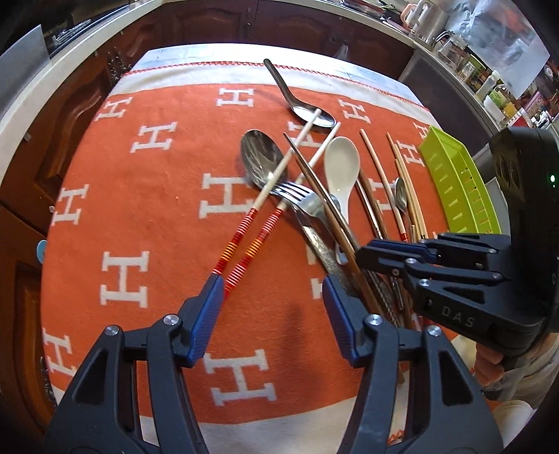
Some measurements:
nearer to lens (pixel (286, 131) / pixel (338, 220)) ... pixel (338, 220)
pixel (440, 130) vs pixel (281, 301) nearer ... pixel (281, 301)
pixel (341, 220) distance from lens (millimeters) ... 169
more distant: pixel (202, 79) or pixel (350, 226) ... pixel (202, 79)
